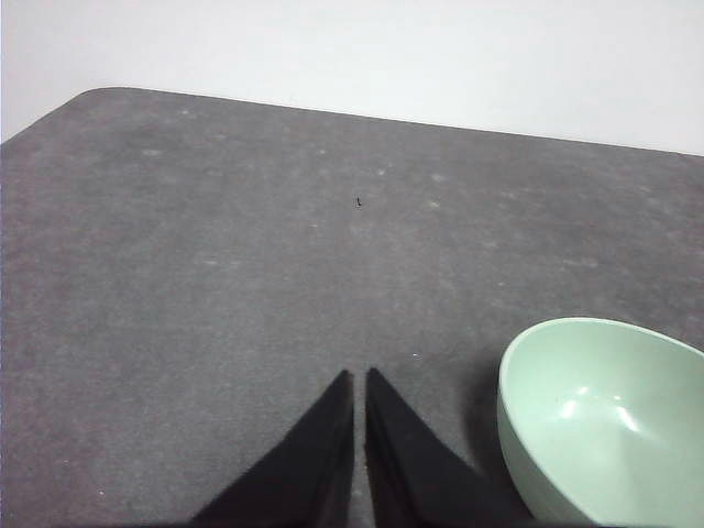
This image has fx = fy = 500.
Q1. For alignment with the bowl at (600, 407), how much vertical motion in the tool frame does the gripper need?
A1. 11.0 cm down

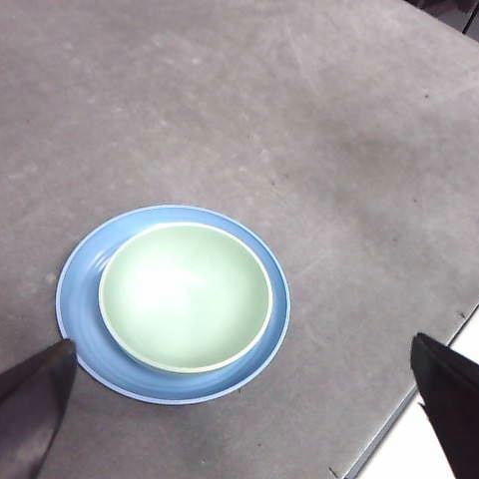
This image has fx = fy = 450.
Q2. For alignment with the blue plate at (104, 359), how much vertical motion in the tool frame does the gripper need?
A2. 15.0 cm down

